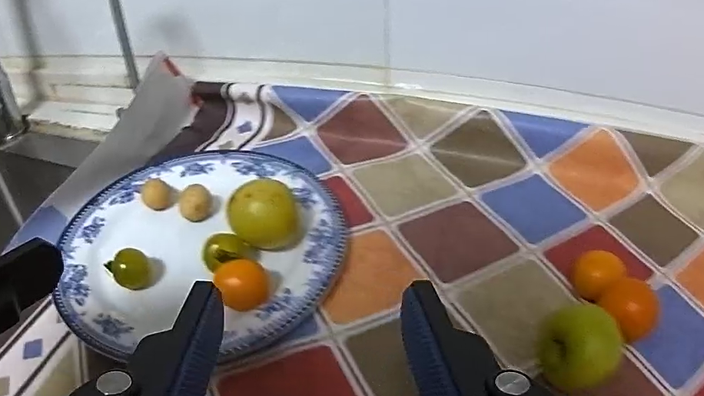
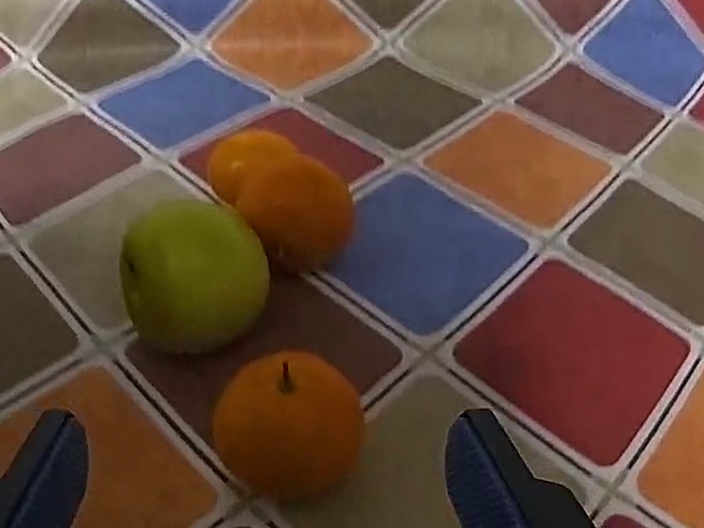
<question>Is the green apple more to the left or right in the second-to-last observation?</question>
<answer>Right.</answer>
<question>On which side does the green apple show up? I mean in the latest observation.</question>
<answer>Left.</answer>
